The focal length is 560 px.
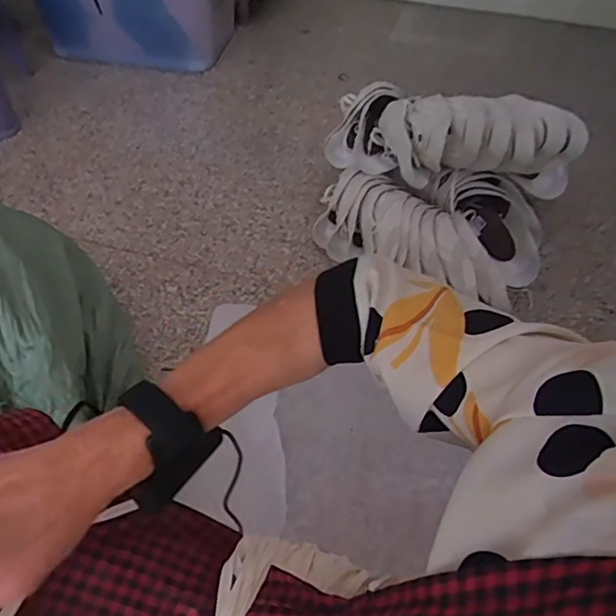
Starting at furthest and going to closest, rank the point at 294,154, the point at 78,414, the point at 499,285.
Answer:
the point at 294,154, the point at 499,285, the point at 78,414

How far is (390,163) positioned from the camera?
1209 millimetres

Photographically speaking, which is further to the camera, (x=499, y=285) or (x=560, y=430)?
(x=499, y=285)

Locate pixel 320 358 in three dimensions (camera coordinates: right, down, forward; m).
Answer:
(0.009, 0.035, 0.387)

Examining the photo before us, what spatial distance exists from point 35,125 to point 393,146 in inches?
38.06

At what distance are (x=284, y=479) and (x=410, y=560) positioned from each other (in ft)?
0.692

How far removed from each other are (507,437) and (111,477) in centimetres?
21.7

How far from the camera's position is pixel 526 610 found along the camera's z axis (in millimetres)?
225

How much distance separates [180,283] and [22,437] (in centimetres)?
69.5

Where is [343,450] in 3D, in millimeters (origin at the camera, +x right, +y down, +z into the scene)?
(56, 226, 889)

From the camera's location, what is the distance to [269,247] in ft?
3.945

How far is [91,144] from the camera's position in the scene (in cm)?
141.5

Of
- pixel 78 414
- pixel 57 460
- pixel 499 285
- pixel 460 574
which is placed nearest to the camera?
pixel 460 574

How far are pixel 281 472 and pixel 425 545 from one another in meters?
0.230

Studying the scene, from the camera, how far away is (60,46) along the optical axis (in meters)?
1.748

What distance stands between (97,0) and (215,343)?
1501 mm

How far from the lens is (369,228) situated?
1122mm

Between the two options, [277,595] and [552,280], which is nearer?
[277,595]

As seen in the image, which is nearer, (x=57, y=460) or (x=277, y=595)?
(x=57, y=460)

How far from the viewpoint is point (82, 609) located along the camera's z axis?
36.1cm

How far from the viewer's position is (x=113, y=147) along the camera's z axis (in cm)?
141.7

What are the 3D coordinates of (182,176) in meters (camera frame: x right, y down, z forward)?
(-0.302, -0.318, 1.356)

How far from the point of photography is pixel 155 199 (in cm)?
129.8
